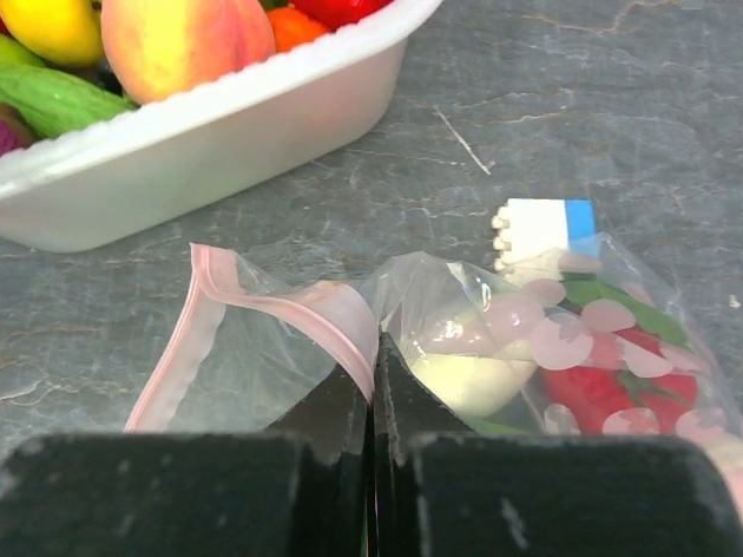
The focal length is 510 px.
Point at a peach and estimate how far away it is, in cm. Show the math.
Position in the image: (179, 41)
Edge pixels: (105, 51), (274, 51)
Size in the image = 274 - 105 = 169 px
Physical size ≈ 7.8 cm
Depth = focal length * physical size / size in the image = 510 * 7.8 / 169 = 23.5 cm
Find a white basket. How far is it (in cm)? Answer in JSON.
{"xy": [103, 182], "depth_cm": 25.0}
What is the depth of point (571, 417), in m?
0.257
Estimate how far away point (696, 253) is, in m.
0.374
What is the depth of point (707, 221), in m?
0.381
